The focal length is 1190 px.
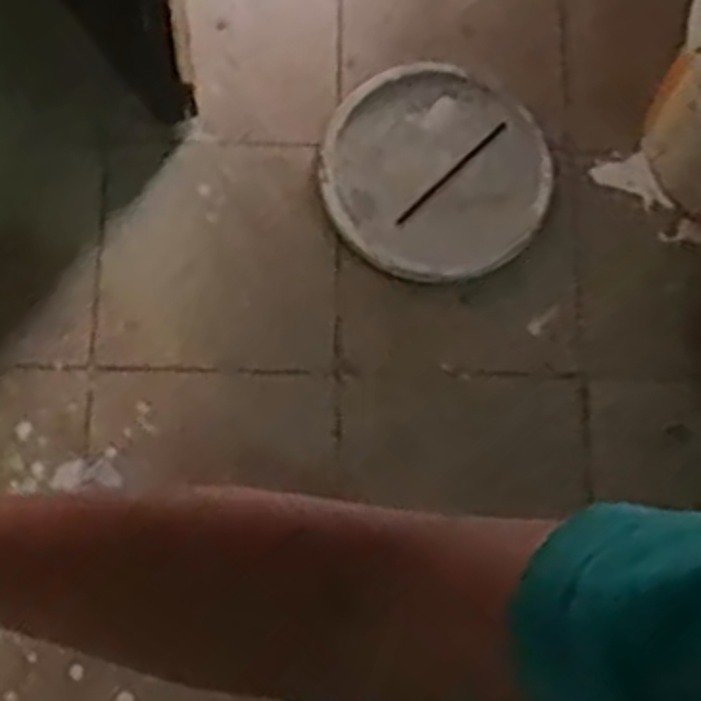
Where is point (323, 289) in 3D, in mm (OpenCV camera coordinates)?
(-35, -79, 1530)

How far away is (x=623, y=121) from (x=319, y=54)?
18.63 inches

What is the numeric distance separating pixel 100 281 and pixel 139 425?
19.0cm

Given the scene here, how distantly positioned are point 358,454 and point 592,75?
2.058 ft

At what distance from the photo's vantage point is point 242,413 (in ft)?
4.88

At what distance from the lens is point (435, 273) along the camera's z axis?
1501mm

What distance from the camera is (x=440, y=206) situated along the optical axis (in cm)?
155.0

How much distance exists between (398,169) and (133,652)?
1.17m

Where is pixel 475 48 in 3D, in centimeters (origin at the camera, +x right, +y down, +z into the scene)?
(17.8, -42.8, 166.3)

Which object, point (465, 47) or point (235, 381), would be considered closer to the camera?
point (235, 381)

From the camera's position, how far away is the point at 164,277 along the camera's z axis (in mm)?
1504

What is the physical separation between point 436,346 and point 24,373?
0.51 meters

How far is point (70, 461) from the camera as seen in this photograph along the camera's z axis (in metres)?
1.45

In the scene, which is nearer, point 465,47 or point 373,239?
point 373,239

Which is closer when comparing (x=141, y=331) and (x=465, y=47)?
(x=141, y=331)

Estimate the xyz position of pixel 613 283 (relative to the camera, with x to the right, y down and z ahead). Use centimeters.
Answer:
(33.8, -8.7, 154.1)

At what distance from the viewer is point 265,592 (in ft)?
1.39

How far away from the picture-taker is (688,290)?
152.9 centimetres

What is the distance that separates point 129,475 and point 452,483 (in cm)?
39.5

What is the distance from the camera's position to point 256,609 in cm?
42.5

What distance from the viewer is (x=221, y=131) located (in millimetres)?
1557
